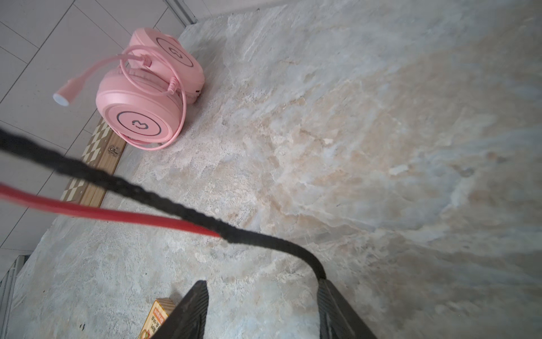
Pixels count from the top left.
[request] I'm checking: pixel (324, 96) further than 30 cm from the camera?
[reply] No
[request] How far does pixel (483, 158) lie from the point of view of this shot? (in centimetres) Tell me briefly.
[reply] Along the camera's viewing axis, pixel (483, 158) is 10.6 cm out.
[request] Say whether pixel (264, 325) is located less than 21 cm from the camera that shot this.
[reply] Yes
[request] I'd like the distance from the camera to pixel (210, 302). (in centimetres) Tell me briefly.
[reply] Looking through the camera, pixel (210, 302) is about 16.0 cm away.
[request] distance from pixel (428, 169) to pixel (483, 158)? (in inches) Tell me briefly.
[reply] The direct distance between pixel (428, 169) and pixel (483, 158) works out to 1.0 in.
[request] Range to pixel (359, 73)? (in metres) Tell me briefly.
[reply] The estimated depth of pixel (359, 73) from the camera is 0.168 m.
